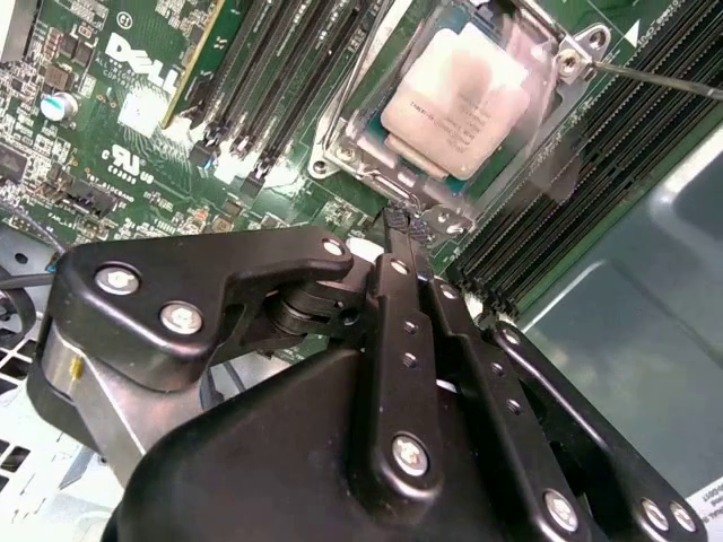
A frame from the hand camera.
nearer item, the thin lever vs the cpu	The thin lever.
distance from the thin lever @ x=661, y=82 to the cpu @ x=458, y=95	0.061 m.
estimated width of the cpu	0.043 m.
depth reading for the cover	0.171 m.
